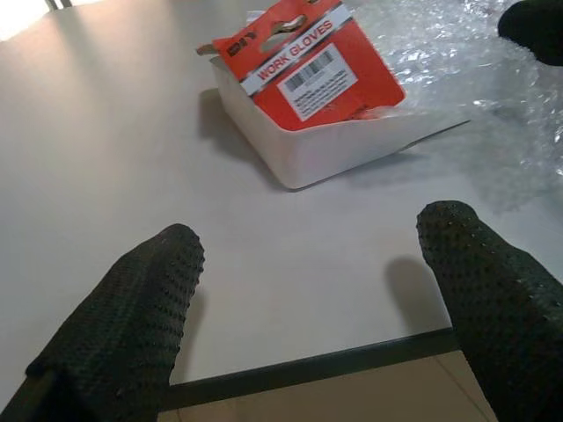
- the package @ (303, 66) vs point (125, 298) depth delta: 8 cm
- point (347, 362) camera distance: 10 cm
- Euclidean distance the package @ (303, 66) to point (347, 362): 11 cm
